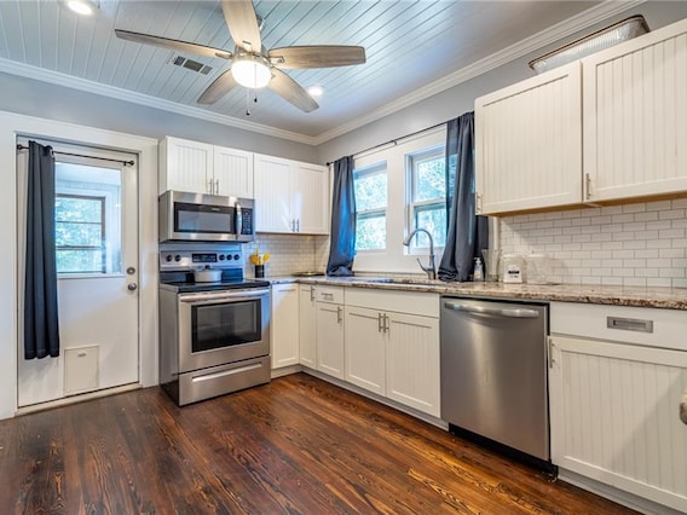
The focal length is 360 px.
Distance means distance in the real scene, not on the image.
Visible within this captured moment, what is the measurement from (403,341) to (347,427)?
2.22 feet

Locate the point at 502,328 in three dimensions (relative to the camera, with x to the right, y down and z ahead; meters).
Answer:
(0.86, 0.38, 1.95)

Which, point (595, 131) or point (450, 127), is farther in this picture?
point (450, 127)

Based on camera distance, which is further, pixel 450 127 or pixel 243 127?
pixel 243 127

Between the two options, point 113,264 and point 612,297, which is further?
point 113,264

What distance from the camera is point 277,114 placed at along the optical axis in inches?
146

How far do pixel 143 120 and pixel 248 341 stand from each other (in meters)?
2.21

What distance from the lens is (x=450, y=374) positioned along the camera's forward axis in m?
2.22

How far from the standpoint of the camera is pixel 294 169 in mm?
3936

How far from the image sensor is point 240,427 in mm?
2414

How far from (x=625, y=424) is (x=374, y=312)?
1571 millimetres

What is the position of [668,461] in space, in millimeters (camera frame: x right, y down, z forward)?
(1338, 839, 1472)

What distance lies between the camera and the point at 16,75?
2.74 m

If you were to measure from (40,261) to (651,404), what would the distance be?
3732 mm

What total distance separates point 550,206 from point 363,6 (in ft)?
5.30

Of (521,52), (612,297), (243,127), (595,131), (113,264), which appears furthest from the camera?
(243,127)

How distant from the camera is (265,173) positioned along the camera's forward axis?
370cm

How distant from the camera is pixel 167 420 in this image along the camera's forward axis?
2.54 meters

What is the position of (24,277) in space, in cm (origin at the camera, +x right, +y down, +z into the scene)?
(-232, 15, 267)

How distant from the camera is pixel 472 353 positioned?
210 cm

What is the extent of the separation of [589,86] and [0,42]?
3.69 m

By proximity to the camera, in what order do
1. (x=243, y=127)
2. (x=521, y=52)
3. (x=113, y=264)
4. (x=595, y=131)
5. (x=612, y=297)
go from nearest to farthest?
(x=612, y=297), (x=595, y=131), (x=521, y=52), (x=113, y=264), (x=243, y=127)

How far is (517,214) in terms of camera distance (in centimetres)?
251
